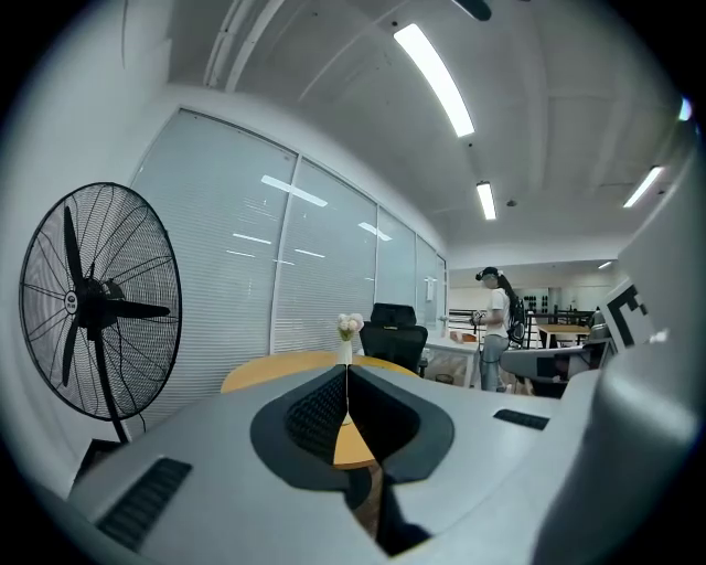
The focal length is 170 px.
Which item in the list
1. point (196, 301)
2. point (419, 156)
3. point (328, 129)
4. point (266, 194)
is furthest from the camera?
point (419, 156)

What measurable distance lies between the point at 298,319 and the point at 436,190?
372.8cm

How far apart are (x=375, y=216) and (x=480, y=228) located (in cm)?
373.6

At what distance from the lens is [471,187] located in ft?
9.20

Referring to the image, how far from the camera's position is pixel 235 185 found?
917 mm

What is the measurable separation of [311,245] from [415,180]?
2775 mm

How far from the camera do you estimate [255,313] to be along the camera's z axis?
101.5 cm

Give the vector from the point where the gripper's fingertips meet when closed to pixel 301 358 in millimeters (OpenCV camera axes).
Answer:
(-356, 462, 954)

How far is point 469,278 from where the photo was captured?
437.3 centimetres

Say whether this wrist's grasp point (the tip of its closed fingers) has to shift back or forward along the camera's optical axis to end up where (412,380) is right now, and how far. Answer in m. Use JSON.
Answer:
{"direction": "back", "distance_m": 0.027}

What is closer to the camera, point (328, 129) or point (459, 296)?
point (328, 129)

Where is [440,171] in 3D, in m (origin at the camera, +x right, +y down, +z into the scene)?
(1.682, -2.132, 2.613)

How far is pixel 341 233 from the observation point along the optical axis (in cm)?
158.9

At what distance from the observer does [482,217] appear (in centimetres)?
356.5

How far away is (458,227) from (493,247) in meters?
1.11

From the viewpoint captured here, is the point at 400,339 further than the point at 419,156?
No

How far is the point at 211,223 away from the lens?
2.708 ft

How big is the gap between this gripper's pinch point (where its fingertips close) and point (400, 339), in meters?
1.20

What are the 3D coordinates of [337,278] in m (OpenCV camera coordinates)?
(-0.142, -0.042, 1.526)

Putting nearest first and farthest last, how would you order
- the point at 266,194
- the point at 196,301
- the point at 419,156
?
the point at 196,301 → the point at 266,194 → the point at 419,156

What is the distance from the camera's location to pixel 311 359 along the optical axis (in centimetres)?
106.4

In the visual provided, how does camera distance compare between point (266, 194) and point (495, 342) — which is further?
point (495, 342)

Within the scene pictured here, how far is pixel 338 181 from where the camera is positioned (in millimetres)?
1589

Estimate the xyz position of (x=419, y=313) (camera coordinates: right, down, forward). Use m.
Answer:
(1.209, 0.553, 2.848)

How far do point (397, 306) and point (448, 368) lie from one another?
2.67 meters

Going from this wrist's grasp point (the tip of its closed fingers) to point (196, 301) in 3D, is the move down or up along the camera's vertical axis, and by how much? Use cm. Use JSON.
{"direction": "down", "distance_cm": 5.6}

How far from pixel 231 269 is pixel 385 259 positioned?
169.7cm
